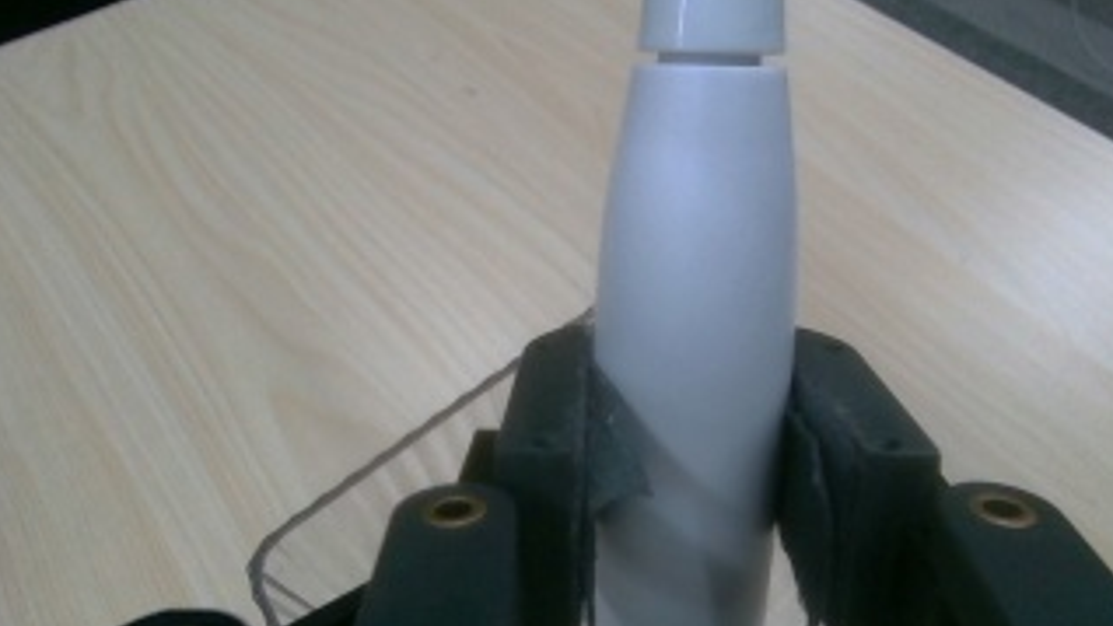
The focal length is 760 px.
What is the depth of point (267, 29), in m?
0.395
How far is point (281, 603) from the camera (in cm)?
23.1
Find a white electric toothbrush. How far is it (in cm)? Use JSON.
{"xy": [691, 330], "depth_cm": 8.4}
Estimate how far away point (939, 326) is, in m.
0.289
